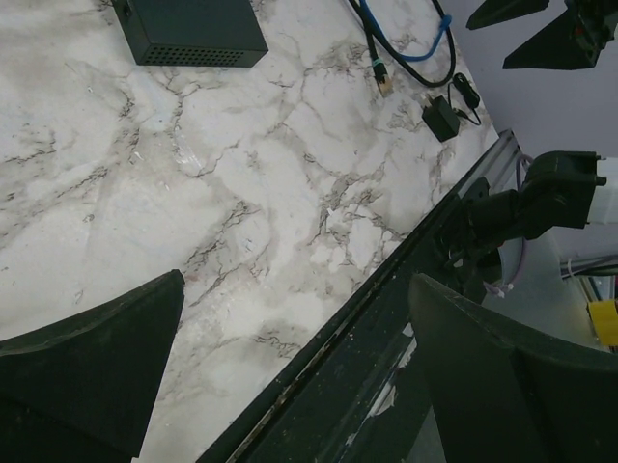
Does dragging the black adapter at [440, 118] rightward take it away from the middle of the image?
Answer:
yes
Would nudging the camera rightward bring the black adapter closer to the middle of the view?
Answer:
yes
